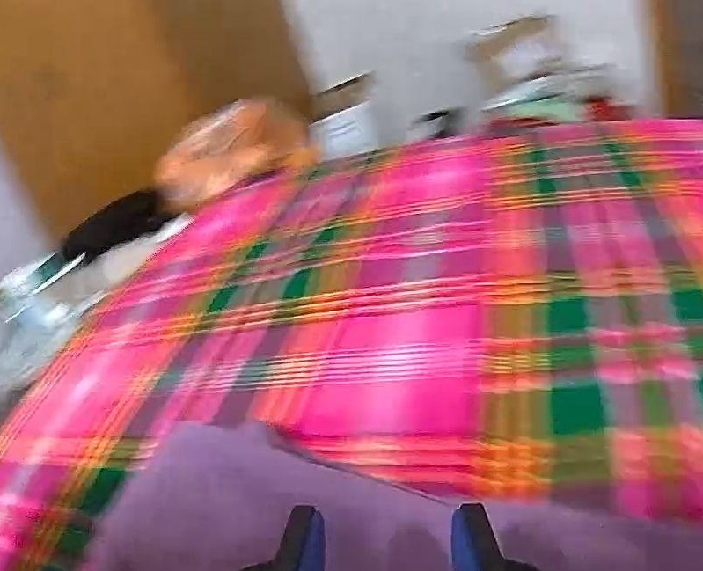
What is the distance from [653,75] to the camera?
1169 mm

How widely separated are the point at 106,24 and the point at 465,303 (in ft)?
3.70

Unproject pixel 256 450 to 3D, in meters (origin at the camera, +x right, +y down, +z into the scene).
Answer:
(-0.041, 0.068, 0.217)

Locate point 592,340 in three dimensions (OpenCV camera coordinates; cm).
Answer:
(12.8, 2.6, 26.6)

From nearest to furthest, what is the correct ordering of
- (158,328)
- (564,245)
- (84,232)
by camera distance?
(564,245)
(158,328)
(84,232)

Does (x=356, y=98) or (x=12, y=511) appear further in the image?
(x=356, y=98)

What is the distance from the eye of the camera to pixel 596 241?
34.7 cm

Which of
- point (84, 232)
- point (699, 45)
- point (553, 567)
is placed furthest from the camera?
point (699, 45)

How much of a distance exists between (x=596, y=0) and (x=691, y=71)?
0.44 metres

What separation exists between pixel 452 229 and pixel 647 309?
0.18 meters

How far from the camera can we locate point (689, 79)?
4.332ft

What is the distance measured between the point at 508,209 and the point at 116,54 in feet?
3.42

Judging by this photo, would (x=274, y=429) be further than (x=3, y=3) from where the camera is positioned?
No

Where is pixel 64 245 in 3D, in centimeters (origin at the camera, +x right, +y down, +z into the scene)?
(-54.5, -9.6, 92.9)

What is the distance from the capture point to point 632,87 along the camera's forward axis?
3.970ft

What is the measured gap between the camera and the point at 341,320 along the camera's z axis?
35.9 centimetres

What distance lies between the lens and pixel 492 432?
0.775ft

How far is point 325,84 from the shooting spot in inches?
62.35

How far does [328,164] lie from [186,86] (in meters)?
0.60

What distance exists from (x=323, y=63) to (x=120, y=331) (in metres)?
1.30

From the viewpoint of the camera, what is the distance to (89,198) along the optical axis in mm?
1374

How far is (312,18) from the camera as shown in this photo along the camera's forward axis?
57.86 inches

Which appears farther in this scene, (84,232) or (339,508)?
(84,232)
